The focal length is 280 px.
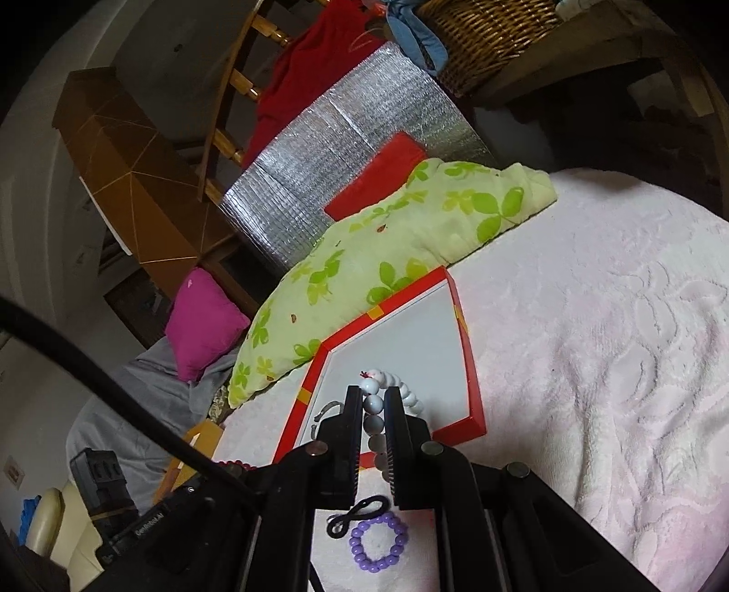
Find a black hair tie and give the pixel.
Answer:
[358, 512]

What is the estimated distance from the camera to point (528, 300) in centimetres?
27.2

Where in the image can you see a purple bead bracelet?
[377,544]

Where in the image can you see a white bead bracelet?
(374, 402)

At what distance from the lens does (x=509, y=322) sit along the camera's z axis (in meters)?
0.273

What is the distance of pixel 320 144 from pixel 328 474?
105.7cm

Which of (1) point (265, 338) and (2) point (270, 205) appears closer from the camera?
(1) point (265, 338)

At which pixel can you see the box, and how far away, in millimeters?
(469,364), 240 millimeters

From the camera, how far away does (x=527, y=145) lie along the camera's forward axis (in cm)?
72.1

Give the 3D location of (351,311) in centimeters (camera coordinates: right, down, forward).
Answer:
(-3.4, -1.6, 50.7)

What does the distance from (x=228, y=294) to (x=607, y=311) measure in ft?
3.733

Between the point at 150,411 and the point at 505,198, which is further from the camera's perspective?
the point at 150,411

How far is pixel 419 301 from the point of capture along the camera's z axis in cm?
42.0

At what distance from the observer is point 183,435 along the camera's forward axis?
72.1 centimetres

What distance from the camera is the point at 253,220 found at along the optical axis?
1079 mm

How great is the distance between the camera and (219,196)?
3.531ft

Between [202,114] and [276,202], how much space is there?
2.471 metres

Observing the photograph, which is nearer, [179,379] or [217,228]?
[179,379]

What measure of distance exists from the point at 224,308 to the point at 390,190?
714mm

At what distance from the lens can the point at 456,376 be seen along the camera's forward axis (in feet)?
0.861

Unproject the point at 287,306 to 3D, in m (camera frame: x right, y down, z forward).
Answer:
(-0.181, -0.029, 0.596)
